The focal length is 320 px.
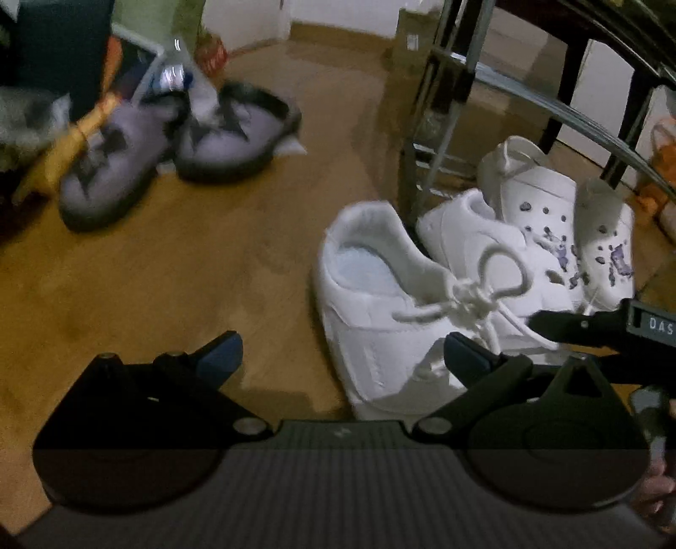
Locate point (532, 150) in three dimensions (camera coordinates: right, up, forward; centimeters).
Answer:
(22.8, 14.9, 30.8)

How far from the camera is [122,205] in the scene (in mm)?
266

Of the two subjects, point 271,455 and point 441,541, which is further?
point 271,455

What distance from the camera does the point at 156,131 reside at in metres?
0.311

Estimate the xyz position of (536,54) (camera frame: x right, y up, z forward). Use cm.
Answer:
(72.8, 82.1, 79.4)

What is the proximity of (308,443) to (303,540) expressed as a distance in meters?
0.024

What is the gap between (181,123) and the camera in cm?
33.2

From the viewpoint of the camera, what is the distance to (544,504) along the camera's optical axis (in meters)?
0.034

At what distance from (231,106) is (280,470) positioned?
0.429 m

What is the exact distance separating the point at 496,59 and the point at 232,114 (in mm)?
1108

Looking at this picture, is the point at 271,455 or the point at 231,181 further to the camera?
the point at 231,181

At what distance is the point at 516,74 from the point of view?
902mm

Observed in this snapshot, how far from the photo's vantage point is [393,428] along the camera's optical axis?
6.5cm

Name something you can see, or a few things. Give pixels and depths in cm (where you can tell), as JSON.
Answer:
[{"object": "metal rack", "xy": [447, 101]}, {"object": "wooden floor", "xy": [168, 275]}, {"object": "orange bag", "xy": [663, 148]}, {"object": "cardboard box", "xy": [413, 42], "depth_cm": 90.0}, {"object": "white wall", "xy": [347, 16]}]

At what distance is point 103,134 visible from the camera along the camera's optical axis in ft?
0.903

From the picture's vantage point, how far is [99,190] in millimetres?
250

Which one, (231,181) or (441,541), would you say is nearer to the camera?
(441,541)
